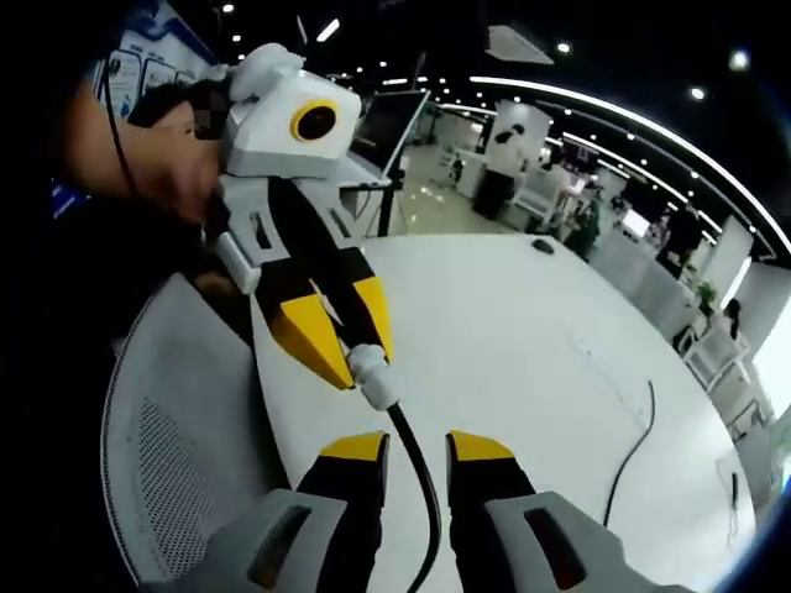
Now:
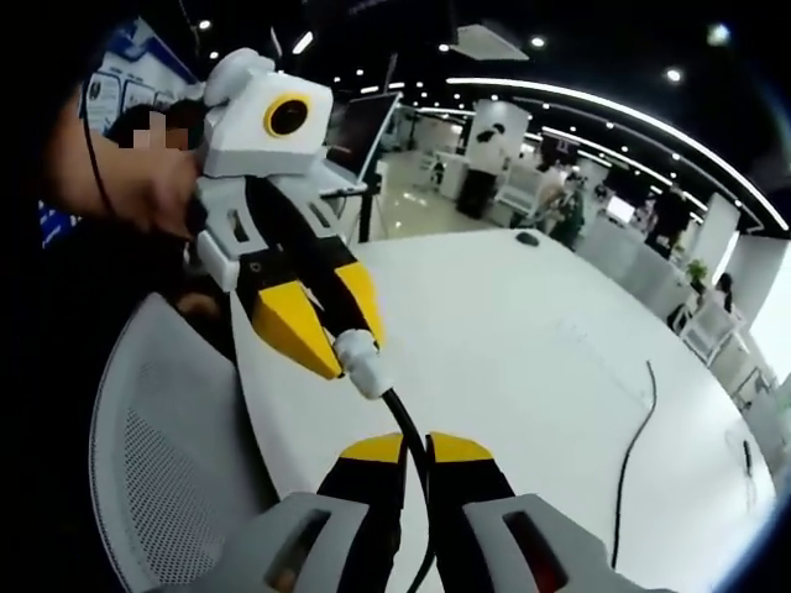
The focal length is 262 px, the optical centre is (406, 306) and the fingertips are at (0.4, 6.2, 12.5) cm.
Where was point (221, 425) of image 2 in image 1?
[235, 409]
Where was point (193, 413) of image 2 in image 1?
[209, 395]
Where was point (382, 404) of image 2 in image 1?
[387, 416]
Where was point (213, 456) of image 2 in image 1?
[226, 439]
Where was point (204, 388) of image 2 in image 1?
[219, 368]
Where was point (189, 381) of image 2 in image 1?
[207, 363]
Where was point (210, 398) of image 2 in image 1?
[225, 380]
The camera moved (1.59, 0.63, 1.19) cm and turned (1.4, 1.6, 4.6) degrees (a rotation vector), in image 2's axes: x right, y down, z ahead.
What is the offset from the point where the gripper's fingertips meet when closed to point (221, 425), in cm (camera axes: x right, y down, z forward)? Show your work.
Match in image 1: (235, 409)
Lens distortion: too large to triangulate
Depth ~ 22.3 cm
Right of the camera ~ -21.4 cm
Down from the camera ~ 13.8 cm
Offset = (right, down, depth) - fingertips = (-21.4, 13.8, 22.3) - (0.4, 6.2, 12.5) = (-21.8, 7.6, 9.8) cm
Between the fingers? no
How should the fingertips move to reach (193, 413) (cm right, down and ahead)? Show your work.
Match in image 1: (209, 395)
Lens distortion: too large to triangulate
Depth ~ 19.2 cm
Right of the camera ~ -22.9 cm
Down from the camera ~ 11.4 cm
Offset = (right, down, depth) - fingertips = (-22.9, 11.4, 19.2) - (0.4, 6.2, 12.5) = (-23.3, 5.2, 6.7) cm
Between the fingers? no
